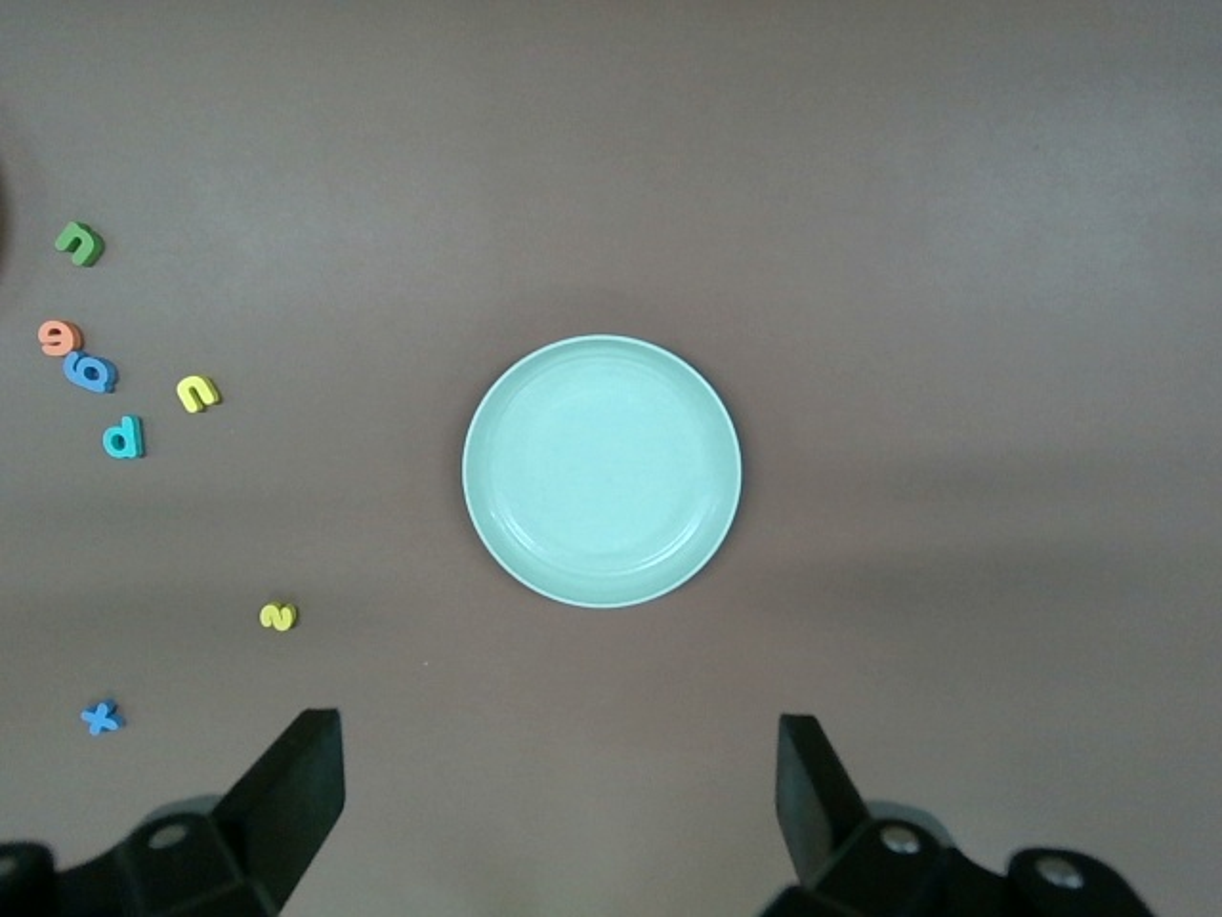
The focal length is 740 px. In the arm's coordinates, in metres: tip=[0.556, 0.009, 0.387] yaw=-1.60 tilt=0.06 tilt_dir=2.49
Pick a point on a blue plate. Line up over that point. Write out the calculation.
Blue plate: at (600, 457)
Going straight down, the gripper lands at: (613, 457)
Error right in the image ≈ -0.010 m
Error up in the image ≈ 0.000 m
Image right, in the arm's axes = (cos(yaw), sin(yaw)) = (cos(-1.60), sin(-1.60)) = (-0.029, -1.000)
Image up, in the arm's axes = (-sin(yaw), cos(yaw)) = (1.000, -0.029)
Move = error right × image right + error up × image up = -0.010 × (-0.029, -1.000) + 0.000 × (1.000, -0.029) = (0.000, 0.010) m
New position = tip + move = (0.556, 0.009) + (0.000, 0.010) = (0.556, 0.019) m
Length of the move = √(0.000² + 0.010²) = 0.010 m
Lined up to begin with (within 0.02 m)? 0.010 < 0.02, so yes
